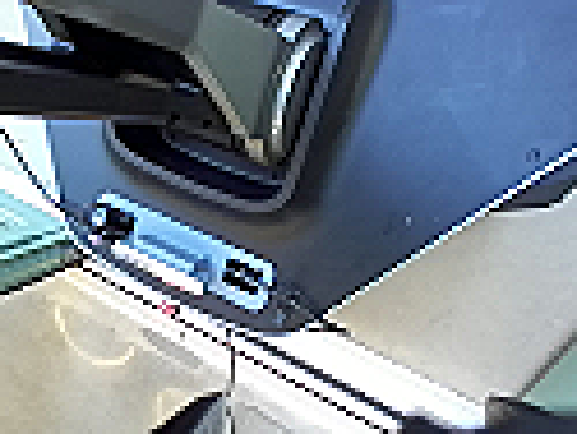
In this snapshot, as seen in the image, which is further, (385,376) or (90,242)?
(385,376)

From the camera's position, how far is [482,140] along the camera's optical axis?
0.358 m

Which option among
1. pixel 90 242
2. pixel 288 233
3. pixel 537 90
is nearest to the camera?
pixel 537 90

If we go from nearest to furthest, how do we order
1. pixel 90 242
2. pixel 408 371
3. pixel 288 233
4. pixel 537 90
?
pixel 537 90
pixel 288 233
pixel 90 242
pixel 408 371

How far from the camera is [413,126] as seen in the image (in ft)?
1.226

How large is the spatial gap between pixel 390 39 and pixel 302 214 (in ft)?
0.592

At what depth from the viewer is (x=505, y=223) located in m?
0.613

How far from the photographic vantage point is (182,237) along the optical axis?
487 millimetres

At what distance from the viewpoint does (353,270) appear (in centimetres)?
41.2

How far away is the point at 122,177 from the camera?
504 millimetres

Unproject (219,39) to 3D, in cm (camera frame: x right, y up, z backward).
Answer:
(-4.2, 11.0, -25.9)

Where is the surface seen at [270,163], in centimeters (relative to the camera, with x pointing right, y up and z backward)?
(-1.6, 4.8, -37.5)

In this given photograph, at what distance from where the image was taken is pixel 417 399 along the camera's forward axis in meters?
0.719

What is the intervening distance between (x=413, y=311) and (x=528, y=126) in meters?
0.409

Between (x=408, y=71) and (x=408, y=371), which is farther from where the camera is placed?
(x=408, y=371)

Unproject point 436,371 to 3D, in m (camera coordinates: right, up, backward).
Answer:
(0.247, -0.259, -0.692)

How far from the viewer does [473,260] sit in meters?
0.637

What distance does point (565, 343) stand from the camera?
61.8 cm

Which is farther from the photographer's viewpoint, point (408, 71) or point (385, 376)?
point (385, 376)

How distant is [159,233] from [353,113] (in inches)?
10.53

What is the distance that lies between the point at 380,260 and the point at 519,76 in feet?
0.653

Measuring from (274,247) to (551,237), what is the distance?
42.4 centimetres

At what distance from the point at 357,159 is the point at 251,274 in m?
0.171
